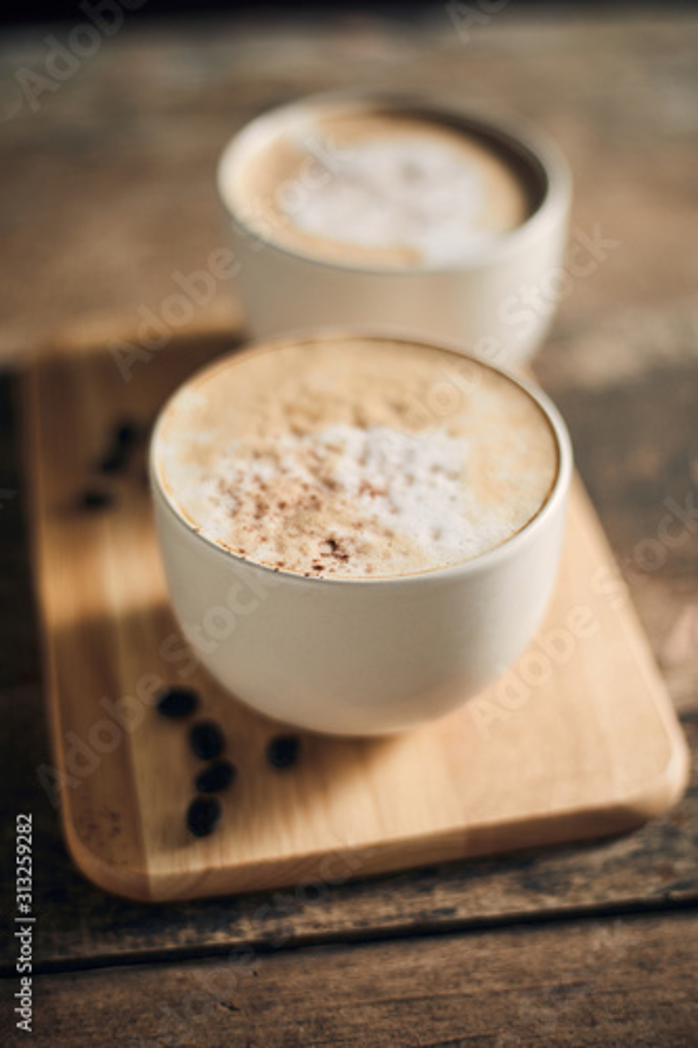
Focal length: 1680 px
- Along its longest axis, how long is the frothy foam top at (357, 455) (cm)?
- Roughly 10.3cm
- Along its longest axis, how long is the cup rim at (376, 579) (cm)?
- Roughly 10.1cm
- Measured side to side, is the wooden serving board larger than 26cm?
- No
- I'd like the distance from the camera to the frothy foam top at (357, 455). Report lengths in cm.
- Roughly 43.9cm
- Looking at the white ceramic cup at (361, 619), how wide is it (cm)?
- Roughly 9.7cm
